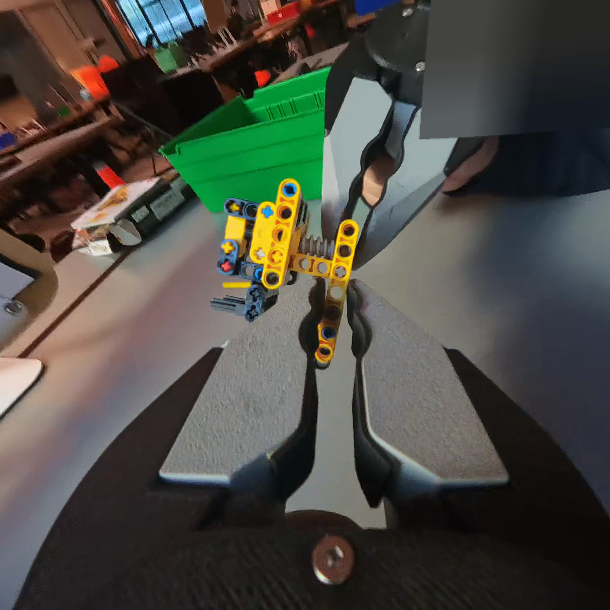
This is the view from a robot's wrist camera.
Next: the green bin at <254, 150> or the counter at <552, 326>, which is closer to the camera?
the counter

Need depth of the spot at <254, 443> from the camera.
7.1 centimeters

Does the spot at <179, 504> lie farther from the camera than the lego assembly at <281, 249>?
no

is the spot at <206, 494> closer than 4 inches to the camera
yes

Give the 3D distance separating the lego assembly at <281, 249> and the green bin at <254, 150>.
33.7 centimeters

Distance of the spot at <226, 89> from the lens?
342.5 centimeters

